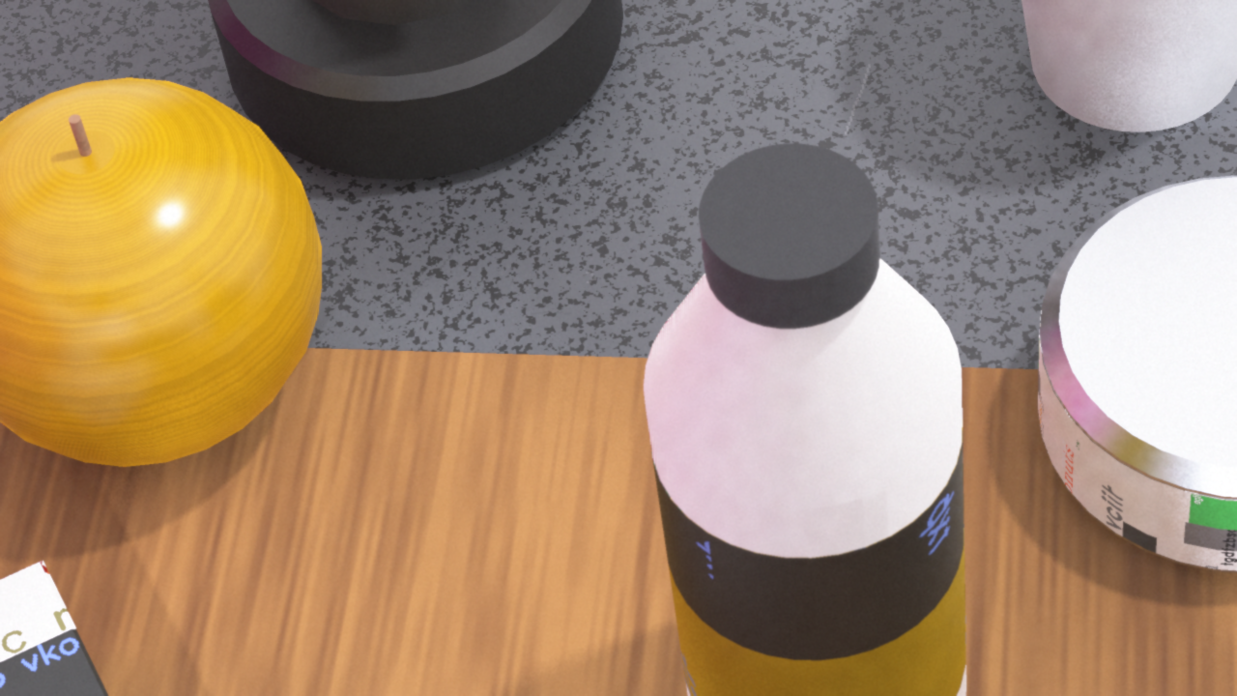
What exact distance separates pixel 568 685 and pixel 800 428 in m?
0.133

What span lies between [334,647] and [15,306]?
97 mm

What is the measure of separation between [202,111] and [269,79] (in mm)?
64

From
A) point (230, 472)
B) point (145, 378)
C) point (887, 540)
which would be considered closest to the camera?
point (887, 540)

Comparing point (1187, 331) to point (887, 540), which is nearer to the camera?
point (887, 540)

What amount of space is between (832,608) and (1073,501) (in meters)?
0.115

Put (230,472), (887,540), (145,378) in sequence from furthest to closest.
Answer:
1. (230,472)
2. (145,378)
3. (887,540)

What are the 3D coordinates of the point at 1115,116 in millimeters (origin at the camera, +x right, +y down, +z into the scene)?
(115, -53, 727)

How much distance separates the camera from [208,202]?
2.129 ft

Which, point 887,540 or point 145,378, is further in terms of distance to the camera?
point 145,378

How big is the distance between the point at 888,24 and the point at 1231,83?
0.274 ft

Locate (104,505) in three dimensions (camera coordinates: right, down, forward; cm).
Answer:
(-11.3, 3.4, 69.2)

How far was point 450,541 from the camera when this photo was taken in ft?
2.221

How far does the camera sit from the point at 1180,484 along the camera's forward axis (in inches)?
24.81

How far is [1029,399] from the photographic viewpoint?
26.99 inches

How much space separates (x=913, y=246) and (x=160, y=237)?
0.176 m

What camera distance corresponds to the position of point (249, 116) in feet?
2.474

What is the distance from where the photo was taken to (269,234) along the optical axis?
0.658 metres

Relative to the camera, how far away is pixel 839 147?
0.737m

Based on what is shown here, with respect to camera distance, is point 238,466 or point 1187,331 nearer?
point 1187,331

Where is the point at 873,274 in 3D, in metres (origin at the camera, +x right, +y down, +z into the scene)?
(0.043, -0.012, 0.529)

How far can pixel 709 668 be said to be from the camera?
0.603 m

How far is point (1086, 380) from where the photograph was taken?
2.111ft
